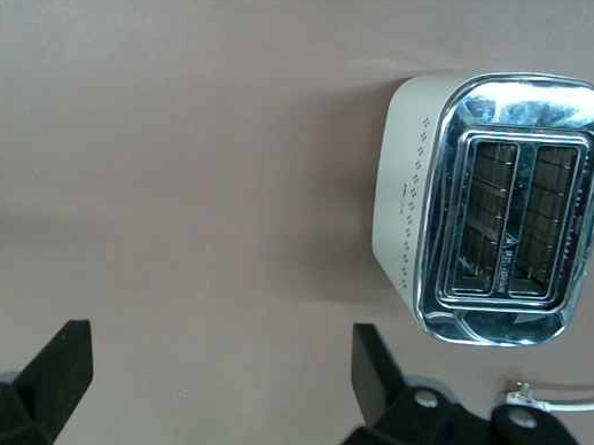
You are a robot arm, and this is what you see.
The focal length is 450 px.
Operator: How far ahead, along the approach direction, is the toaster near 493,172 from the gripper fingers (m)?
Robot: 0.229
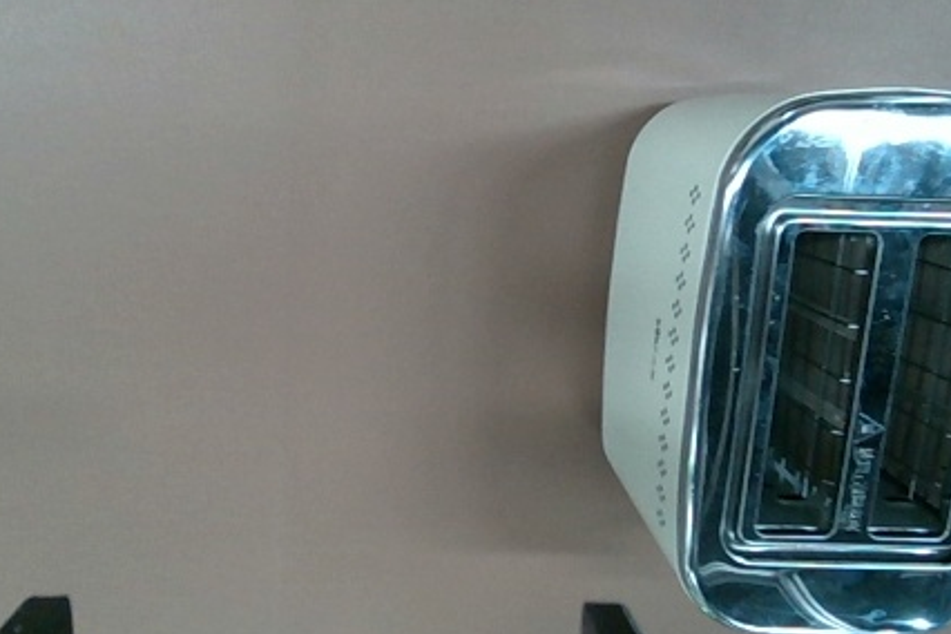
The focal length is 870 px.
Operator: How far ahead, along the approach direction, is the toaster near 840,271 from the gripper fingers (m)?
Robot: 0.212
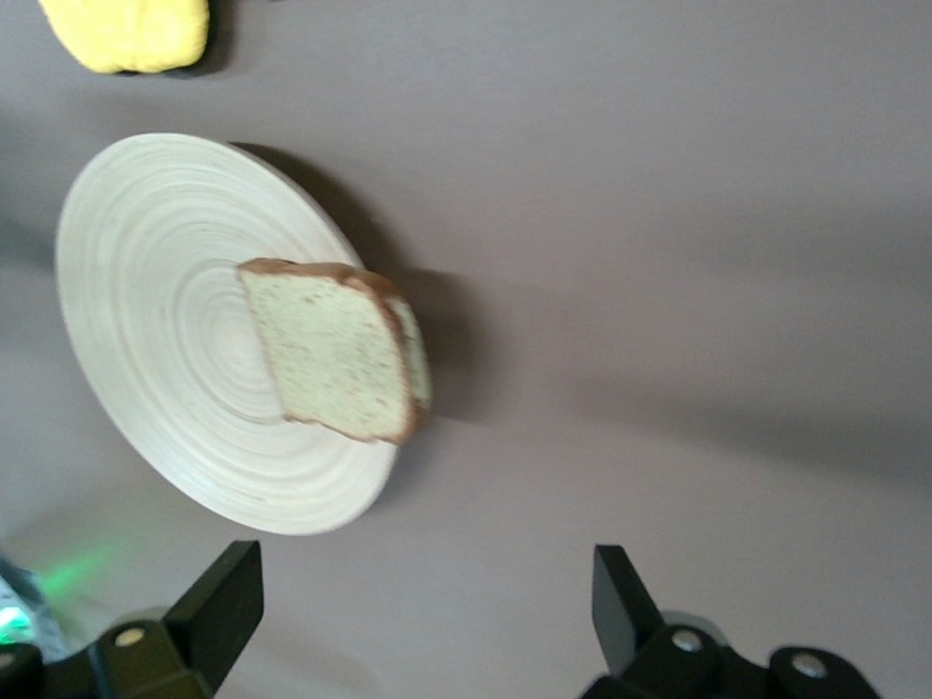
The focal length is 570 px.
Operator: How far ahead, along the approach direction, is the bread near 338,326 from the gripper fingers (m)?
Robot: 0.168
